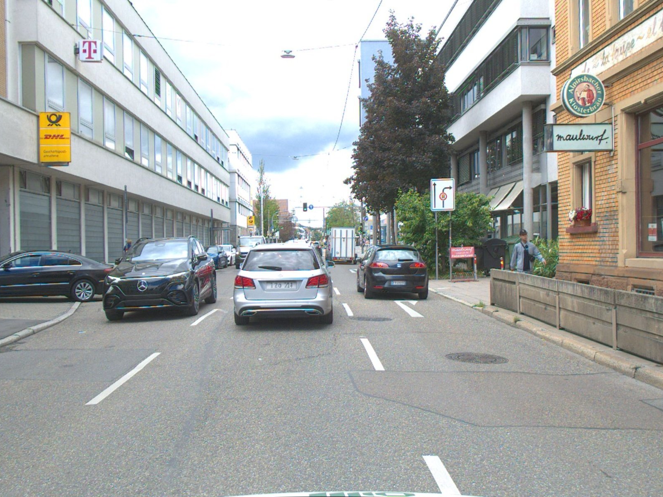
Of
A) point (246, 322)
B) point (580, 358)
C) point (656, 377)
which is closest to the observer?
point (656, 377)

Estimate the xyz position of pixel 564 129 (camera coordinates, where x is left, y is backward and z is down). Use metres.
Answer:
(-4.49, -12.90, -2.18)

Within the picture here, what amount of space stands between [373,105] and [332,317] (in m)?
32.0

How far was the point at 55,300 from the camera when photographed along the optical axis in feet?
65.4

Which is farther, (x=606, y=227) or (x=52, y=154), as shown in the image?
(x=52, y=154)

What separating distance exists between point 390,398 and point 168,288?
8609mm

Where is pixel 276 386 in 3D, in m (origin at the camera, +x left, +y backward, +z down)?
(0.60, -7.29, 1.43)

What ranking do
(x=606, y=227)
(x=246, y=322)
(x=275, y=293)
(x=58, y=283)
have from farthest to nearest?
(x=58, y=283) > (x=606, y=227) > (x=246, y=322) > (x=275, y=293)

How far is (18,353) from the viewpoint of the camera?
34.5 feet

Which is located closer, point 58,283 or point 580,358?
point 580,358

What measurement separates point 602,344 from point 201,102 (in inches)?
2036

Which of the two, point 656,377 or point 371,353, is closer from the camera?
point 656,377

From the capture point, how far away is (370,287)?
17.9m

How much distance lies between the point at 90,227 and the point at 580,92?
24.0 m

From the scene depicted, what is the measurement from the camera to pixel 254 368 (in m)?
8.31

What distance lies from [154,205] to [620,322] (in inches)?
1477

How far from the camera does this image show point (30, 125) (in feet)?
71.7

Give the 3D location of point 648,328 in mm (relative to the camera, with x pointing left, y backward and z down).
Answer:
(-3951, -8369, 948)

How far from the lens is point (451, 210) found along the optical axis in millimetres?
25843

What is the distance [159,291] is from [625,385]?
9718mm

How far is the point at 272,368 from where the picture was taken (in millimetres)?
8260

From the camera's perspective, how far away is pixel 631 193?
1252 cm

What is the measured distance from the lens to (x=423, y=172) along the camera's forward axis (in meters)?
33.8
